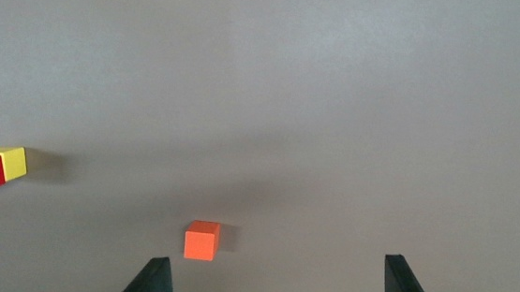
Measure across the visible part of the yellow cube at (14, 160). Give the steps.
Real size ≈ 5.6 cm
Endpoints: (14, 147), (14, 180)
Size in the image = 180 - 147 = 33 px
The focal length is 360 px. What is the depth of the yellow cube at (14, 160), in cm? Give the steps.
Depth = focal length · real size / size in the image = 360 · 5.6 / 33 = 61.1 cm
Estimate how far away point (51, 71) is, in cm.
62.2
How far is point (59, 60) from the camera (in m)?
0.619
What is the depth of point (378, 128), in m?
0.641
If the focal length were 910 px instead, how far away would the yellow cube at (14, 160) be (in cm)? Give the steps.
Depth = focal length · real size / size in the image = 910 · 5.6 / 33 = 154.4 cm
